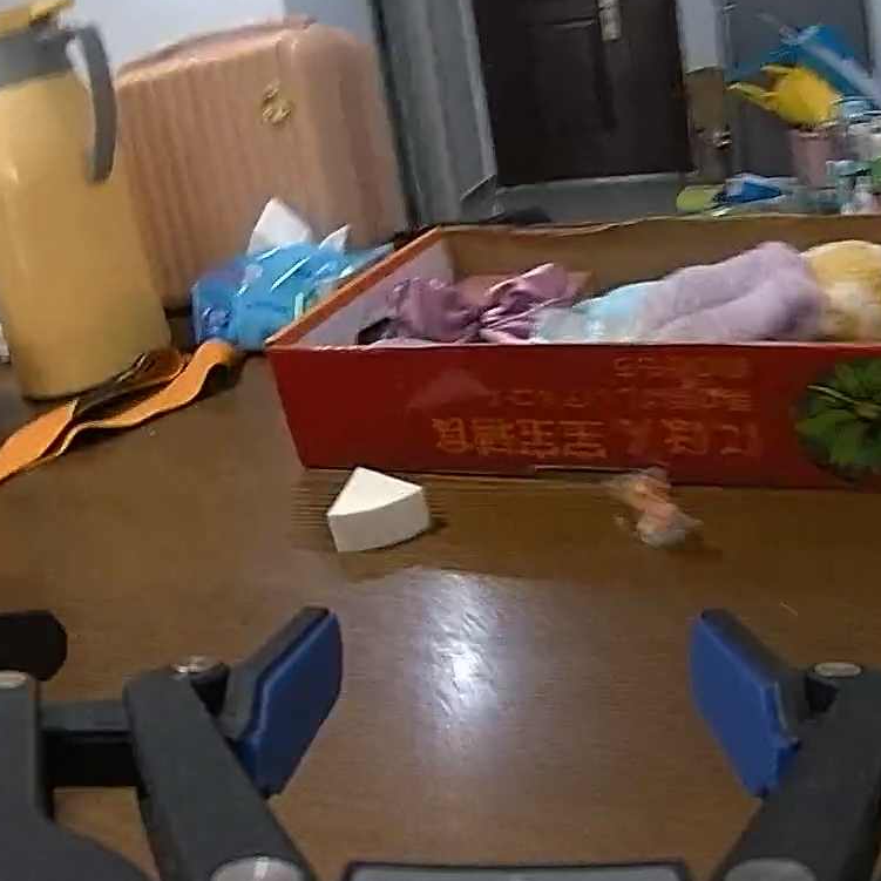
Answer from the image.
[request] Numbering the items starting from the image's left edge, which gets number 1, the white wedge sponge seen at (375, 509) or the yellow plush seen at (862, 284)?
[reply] The white wedge sponge
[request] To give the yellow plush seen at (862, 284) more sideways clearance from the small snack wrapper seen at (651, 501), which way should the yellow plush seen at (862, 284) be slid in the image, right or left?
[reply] Right
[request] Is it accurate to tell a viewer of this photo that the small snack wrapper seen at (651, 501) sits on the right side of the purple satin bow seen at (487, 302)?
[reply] Yes
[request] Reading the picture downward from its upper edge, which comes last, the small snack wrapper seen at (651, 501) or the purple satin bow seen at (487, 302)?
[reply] The small snack wrapper
